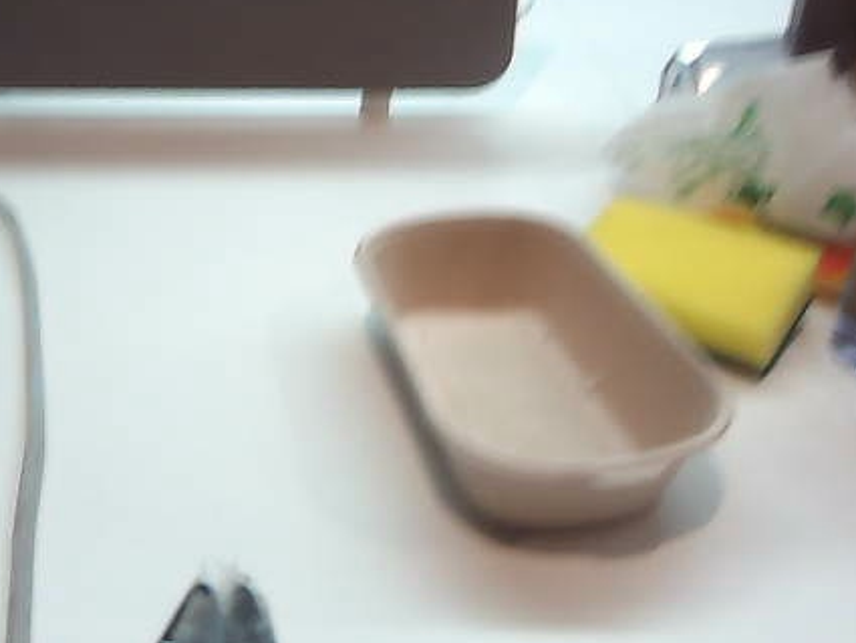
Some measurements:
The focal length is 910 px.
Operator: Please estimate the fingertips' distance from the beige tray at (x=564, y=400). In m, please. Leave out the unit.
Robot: 0.328
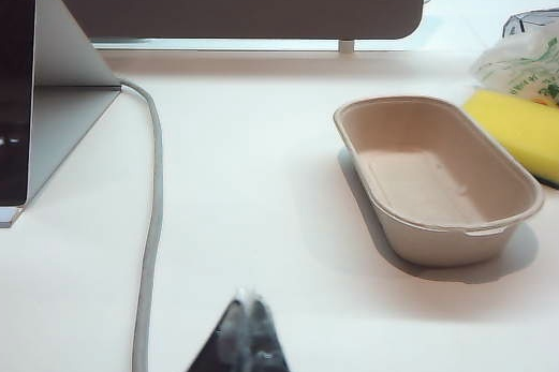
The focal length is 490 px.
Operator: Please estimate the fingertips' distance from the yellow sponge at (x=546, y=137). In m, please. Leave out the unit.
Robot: 0.372
